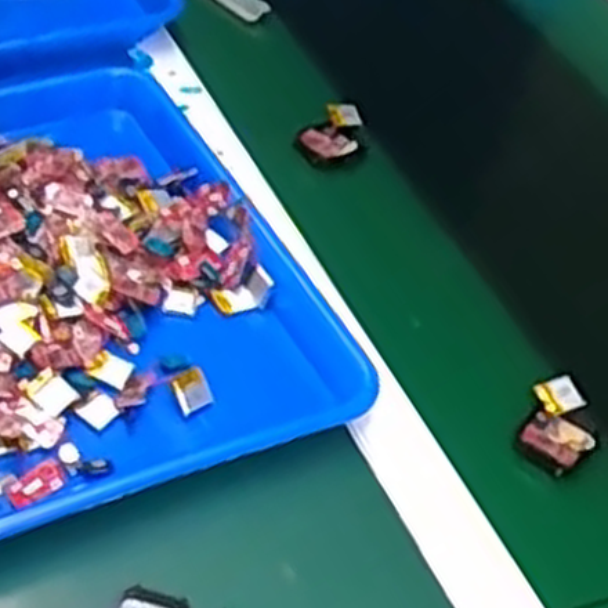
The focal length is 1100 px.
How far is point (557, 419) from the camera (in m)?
0.59
